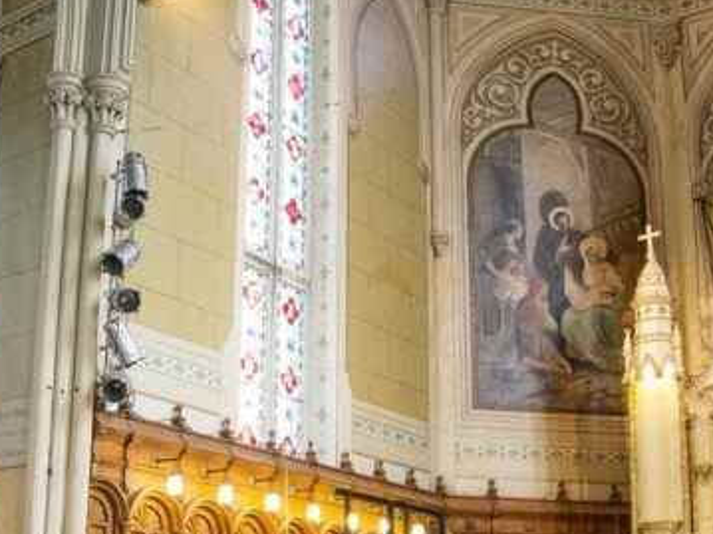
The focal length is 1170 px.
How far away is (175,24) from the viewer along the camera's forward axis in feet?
44.8

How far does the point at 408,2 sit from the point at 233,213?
6.01 m

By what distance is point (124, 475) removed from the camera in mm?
11601

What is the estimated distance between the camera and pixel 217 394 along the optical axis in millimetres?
12871

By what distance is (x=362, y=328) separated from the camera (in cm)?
1552

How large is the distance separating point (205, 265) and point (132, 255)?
1.58m

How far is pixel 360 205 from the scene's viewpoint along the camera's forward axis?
16054mm

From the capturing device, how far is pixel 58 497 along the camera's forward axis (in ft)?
35.7

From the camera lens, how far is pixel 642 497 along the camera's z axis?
14.7 m

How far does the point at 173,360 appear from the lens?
12413 mm

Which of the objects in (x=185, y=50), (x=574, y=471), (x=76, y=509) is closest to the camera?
(x=76, y=509)

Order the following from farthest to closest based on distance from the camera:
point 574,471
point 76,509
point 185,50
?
point 574,471 → point 185,50 → point 76,509

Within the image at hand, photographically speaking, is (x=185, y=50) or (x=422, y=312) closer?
(x=185, y=50)

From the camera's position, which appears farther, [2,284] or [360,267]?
[360,267]

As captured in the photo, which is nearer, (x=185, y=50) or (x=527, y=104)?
(x=185, y=50)

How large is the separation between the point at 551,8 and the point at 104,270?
10152 mm

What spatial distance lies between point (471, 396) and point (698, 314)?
3.54 meters

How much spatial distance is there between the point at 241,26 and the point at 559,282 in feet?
20.1

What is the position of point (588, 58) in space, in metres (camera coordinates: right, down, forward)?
(3.59, -3.21, 19.14)

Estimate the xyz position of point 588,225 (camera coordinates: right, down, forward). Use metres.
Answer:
(3.43, -0.59, 17.99)

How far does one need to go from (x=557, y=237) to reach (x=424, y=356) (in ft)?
9.47

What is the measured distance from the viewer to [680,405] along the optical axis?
15.0 meters

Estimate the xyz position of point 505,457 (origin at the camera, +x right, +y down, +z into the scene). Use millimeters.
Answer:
(2078, 2674, 16471)
